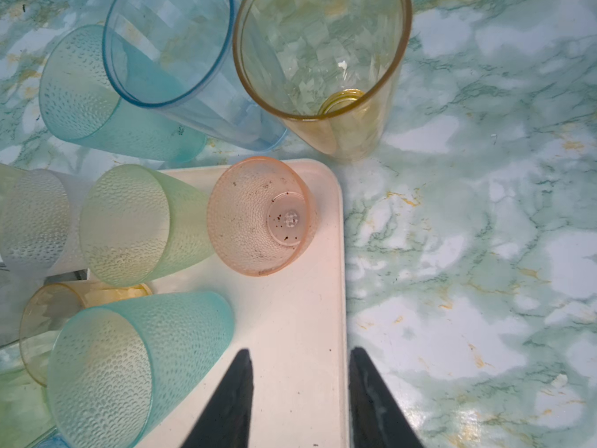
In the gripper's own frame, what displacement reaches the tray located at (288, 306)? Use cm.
left by 0.6 / down by 11.4 / forward by 13.1
